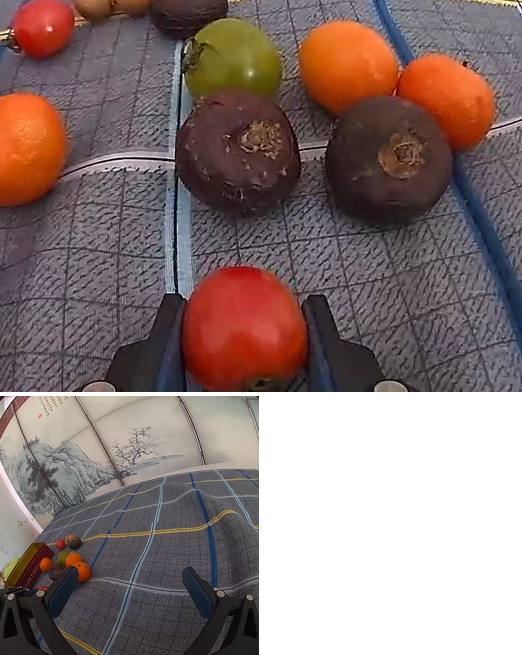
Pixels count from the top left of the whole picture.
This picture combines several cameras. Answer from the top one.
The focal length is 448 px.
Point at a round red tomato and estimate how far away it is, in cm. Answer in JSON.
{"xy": [245, 329], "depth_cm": 9.4}
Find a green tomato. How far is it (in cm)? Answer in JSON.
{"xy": [234, 57], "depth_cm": 15.1}
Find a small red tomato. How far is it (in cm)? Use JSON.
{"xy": [42, 26], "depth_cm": 18.6}
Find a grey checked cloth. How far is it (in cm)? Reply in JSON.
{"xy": [502, 282], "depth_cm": 12.9}
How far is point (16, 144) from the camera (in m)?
0.134
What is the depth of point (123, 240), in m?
0.146
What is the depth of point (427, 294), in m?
0.132
